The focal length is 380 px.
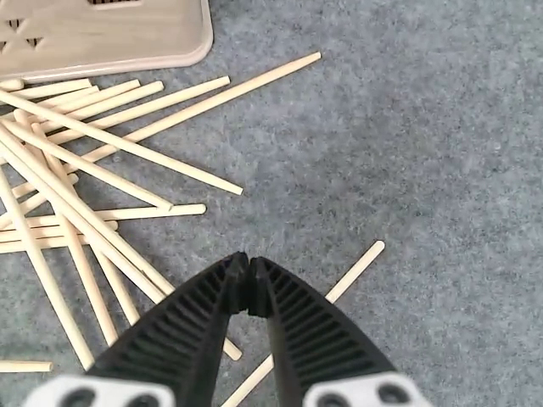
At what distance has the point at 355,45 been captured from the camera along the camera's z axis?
0.763 feet

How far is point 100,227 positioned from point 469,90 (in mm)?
227

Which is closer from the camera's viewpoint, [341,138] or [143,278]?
[143,278]

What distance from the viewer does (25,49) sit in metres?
0.186

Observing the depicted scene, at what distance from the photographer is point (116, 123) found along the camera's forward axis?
0.213 metres

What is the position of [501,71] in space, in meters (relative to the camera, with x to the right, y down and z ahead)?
(0.137, -0.082, 0.238)

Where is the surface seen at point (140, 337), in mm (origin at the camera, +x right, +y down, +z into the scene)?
(-32, 31, 89)

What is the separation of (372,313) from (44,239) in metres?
0.182

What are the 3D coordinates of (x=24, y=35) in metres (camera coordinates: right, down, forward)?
(-0.117, -0.077, 0.174)

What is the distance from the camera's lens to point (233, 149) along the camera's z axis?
0.720 feet

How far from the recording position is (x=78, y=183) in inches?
8.29

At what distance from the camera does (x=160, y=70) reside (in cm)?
22.1

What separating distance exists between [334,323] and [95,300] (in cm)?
14.9

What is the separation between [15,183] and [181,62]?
112mm

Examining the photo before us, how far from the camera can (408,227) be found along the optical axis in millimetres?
222

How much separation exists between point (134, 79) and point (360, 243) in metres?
0.160

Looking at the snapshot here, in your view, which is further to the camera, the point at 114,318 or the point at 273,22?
the point at 273,22

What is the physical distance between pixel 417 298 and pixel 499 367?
0.198ft

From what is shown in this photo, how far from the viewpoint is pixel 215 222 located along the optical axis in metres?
0.214

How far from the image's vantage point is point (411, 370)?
0.213m
